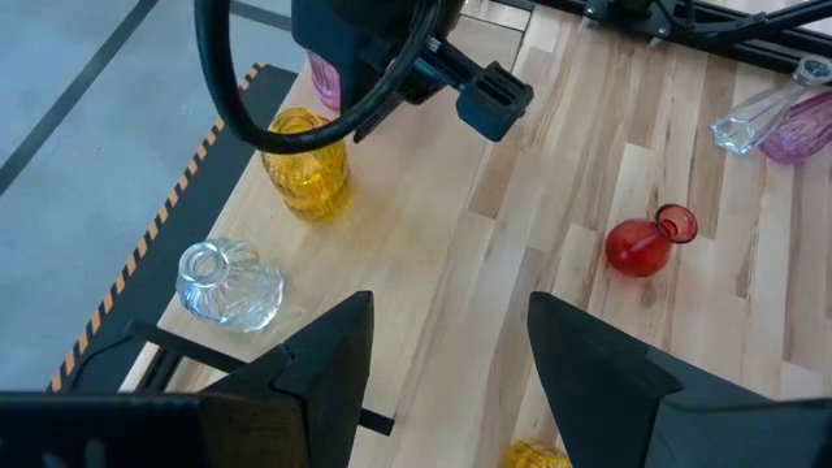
Question: If someone denied that the yellow vase @ column 310, row 174 is farther from the camera than the round red vase @ column 640, row 242, would they be wrong or right?
Answer: Right.

Question: A puck slides from the round red vase @ column 640, row 242 horizontally toward the right border of the image. Will it go over the image's central vertical line?
Answer: No.

Question: If a cover slid in from the right edge of the image, would the round red vase @ column 640, row 242 be hidden after or before the yellow vase @ column 310, row 174?
Answer: Before.

Question: Using a camera frame where z increases straight out from the lens, is the z value of the round red vase @ column 640, row 242 larger than that of the yellow vase @ column 310, row 174?
Answer: Yes.

